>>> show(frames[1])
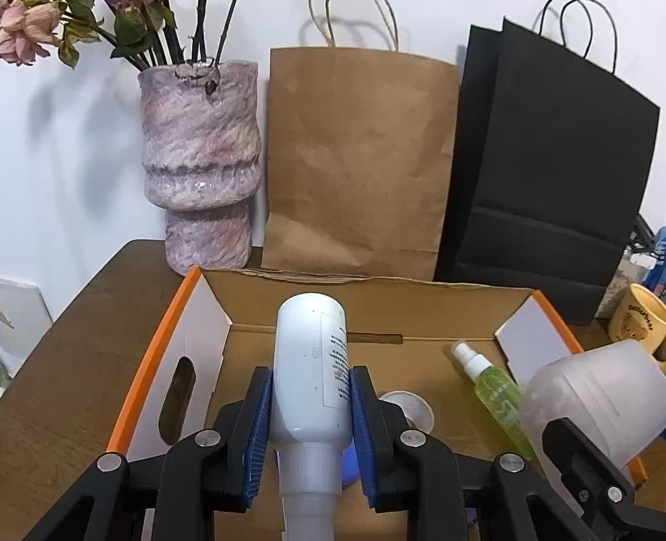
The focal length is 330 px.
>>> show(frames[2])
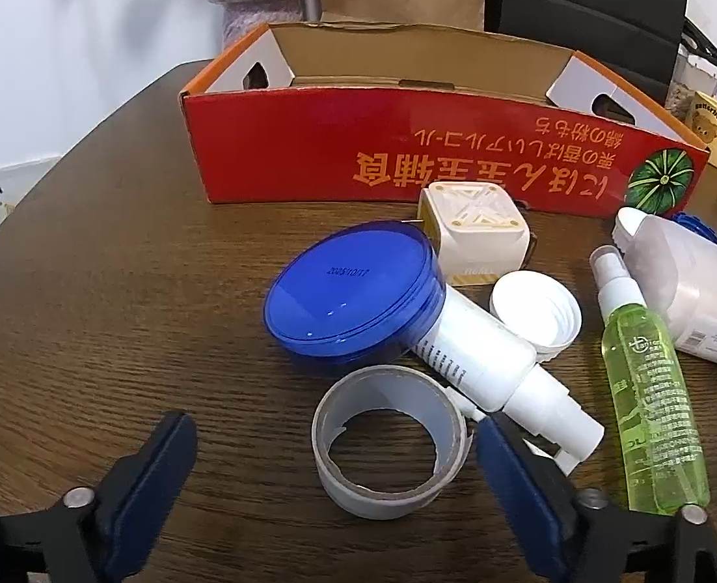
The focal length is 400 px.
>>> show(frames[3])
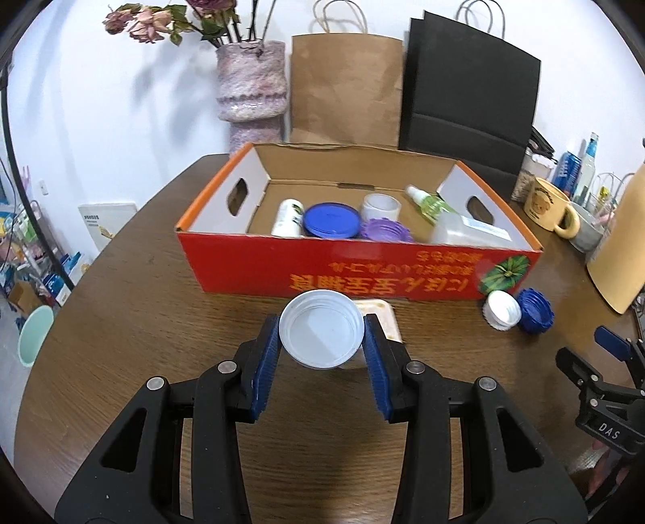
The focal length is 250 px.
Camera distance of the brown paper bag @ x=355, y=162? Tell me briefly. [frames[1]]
13.0 inches, roughly.
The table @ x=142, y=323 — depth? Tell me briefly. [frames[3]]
Its depth is about 6.9 inches.
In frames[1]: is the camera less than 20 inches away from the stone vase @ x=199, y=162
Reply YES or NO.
YES.
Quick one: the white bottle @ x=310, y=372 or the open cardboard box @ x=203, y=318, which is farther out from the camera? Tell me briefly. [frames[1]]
The more distant is the open cardboard box.
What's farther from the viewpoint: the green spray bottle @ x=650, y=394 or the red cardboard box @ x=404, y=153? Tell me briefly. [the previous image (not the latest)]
The red cardboard box is more distant.
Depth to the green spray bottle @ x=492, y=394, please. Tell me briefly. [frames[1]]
9.3 inches or so.
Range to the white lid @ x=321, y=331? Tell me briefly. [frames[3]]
Close to 4.2 inches.
